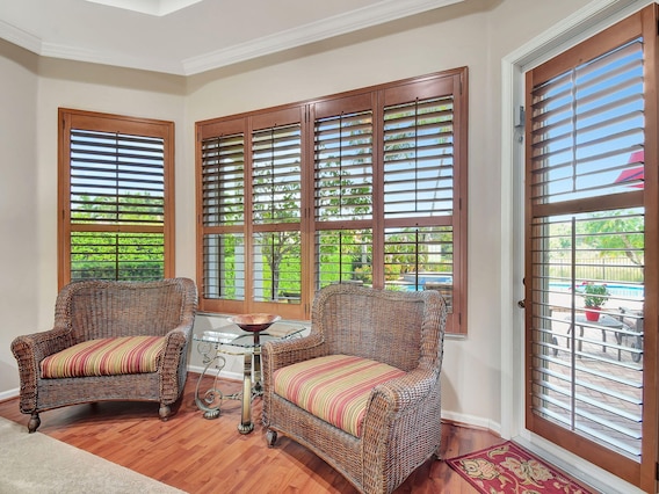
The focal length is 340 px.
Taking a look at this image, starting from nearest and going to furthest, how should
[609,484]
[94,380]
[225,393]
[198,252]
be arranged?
[609,484] < [94,380] < [225,393] < [198,252]

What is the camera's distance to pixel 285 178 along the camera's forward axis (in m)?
2.96

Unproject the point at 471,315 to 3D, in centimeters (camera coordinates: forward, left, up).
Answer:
(230, -98, -48)

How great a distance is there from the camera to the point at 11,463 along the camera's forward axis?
190 centimetres

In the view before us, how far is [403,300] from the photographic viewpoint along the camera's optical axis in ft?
6.97

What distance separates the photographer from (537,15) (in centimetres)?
191

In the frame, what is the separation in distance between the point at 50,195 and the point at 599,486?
4.38m

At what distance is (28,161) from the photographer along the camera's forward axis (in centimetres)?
295

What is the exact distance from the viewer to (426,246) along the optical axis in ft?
7.93

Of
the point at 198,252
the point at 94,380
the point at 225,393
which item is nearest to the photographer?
the point at 94,380

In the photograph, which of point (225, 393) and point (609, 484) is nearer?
point (609, 484)

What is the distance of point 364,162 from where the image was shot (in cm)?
261

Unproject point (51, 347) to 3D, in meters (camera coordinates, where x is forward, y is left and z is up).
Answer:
(2.42, 1.97, -0.71)

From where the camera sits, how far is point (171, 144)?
3405 mm

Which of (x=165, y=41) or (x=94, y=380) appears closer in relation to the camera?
(x=94, y=380)

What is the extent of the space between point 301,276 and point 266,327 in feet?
2.36

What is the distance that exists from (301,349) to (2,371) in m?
2.61

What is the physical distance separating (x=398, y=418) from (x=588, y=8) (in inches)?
84.6

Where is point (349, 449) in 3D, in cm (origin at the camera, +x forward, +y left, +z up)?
(158, -10, -95)

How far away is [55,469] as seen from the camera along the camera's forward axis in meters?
1.85

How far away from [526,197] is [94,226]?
3536mm

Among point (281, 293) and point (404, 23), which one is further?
point (281, 293)

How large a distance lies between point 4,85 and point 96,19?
3.23 ft
